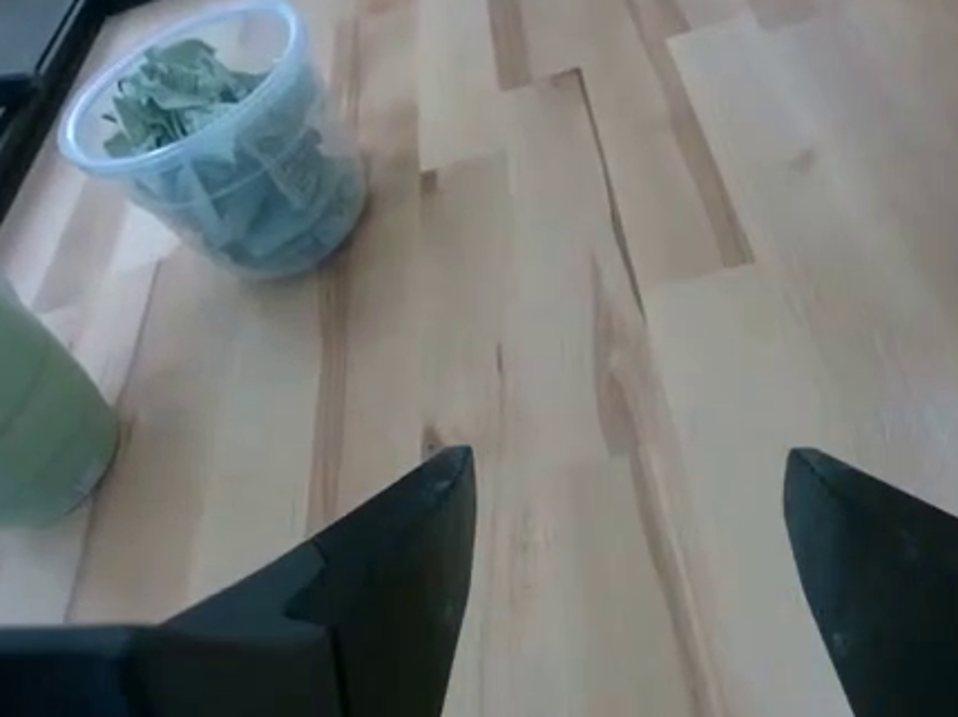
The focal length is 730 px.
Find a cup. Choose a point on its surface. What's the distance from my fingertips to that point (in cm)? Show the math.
Where the fingertips would meet: pixel (634, 480), depth ≈ 11.0 cm
Cup: pixel (213, 128), depth ≈ 25.1 cm
Forward = object depth - fingertip depth = 25.1 - 11.0 = 14.1 cm
Right of the fingertips ≈ -13.4 cm
Down from the fingertips ≈ -9.8 cm
Straight-line distance = sqrt(forward^2 + right^2 + down^2) = sqrt(14.1^2 + (-13.4)^2 + (-9.8)^2) = 21.8 cm
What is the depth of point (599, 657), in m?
0.20
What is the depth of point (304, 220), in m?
0.30
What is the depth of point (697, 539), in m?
0.21
